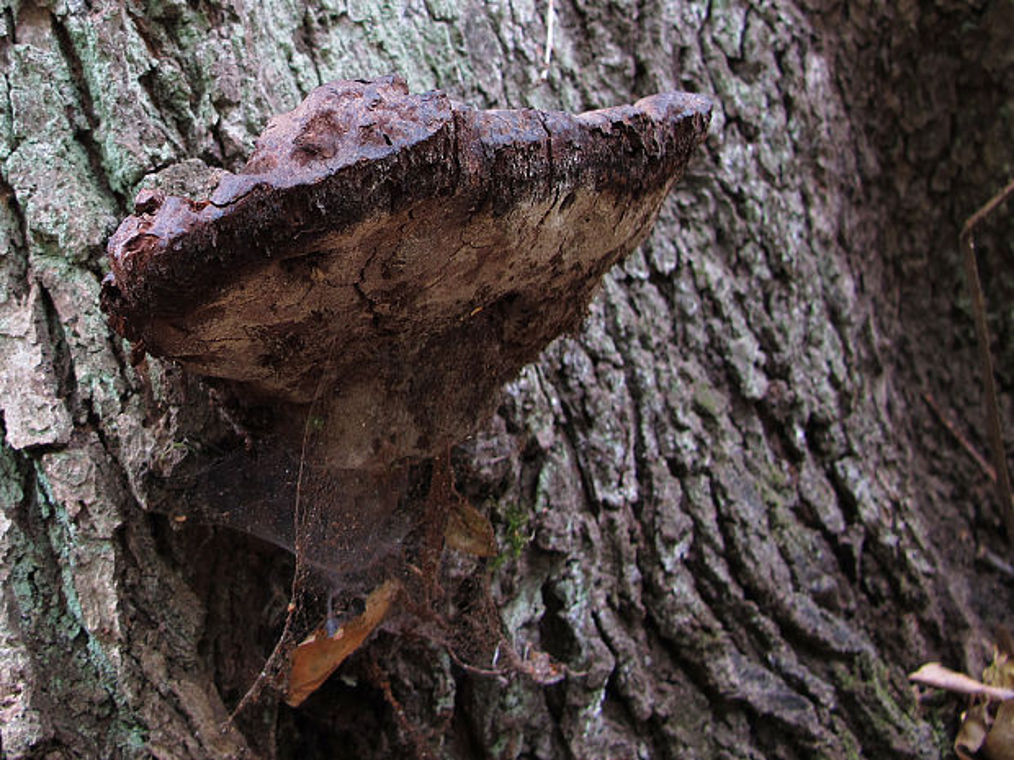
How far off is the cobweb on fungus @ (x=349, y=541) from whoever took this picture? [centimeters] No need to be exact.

45 centimeters

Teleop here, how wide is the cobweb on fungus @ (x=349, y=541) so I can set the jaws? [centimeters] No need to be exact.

10 centimeters

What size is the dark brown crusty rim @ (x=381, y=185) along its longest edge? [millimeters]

152 millimeters

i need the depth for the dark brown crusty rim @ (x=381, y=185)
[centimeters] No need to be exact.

33 centimeters

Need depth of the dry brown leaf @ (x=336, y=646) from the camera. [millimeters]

441 millimeters

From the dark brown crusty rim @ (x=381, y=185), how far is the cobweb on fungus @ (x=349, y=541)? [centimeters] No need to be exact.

16 centimeters

